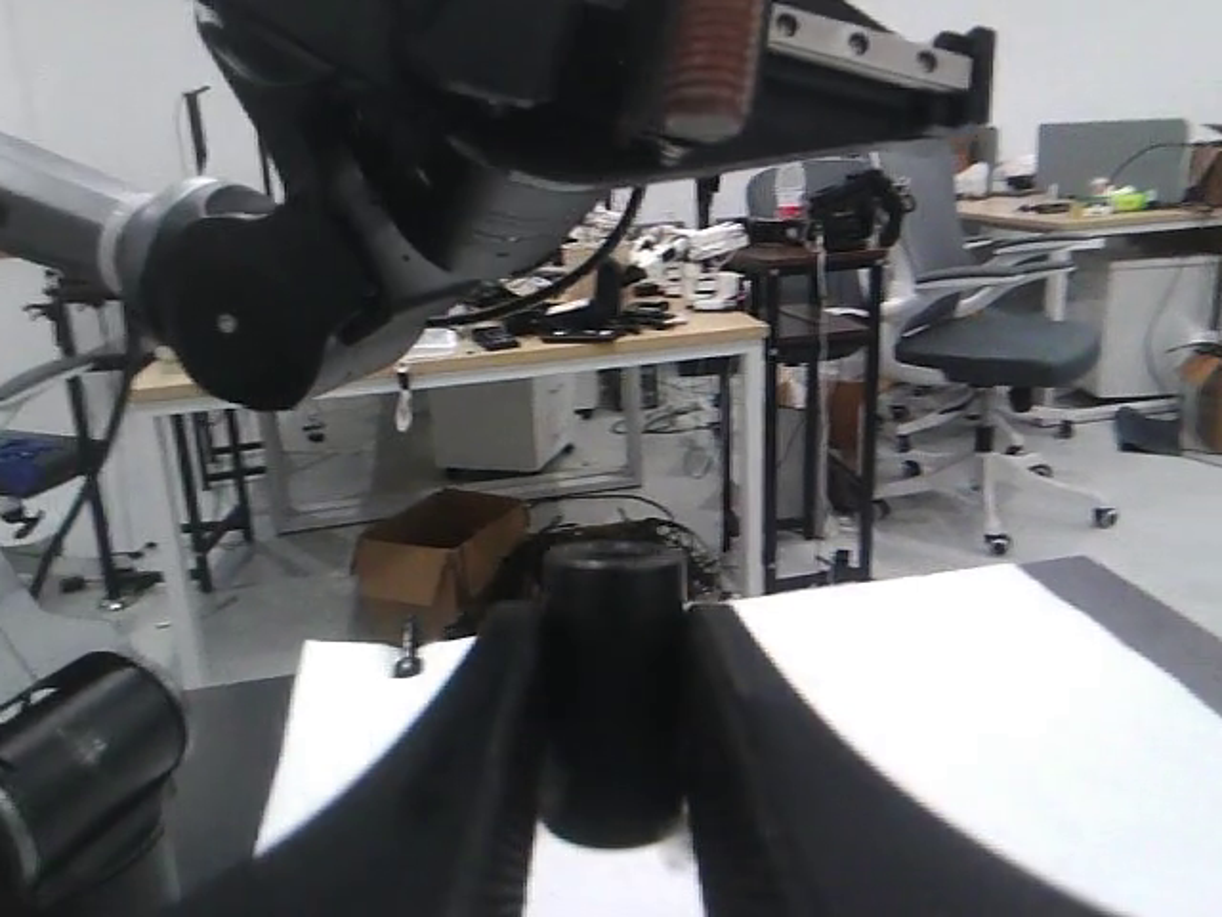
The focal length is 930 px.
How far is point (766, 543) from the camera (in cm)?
216.3
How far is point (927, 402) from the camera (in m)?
3.35
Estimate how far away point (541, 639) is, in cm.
10.8
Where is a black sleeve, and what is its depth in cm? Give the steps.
Location: (611, 738)
Edges: (609, 849), (614, 539)
Apparent size = √((614 − 609)² + (849 − 539)²) = 310 px
Actual size ≈ 3.5 cm
Distance from the camera = focal length × actual size ÷ apparent size = 930 × 3.5 ÷ 310 = 10.5 cm
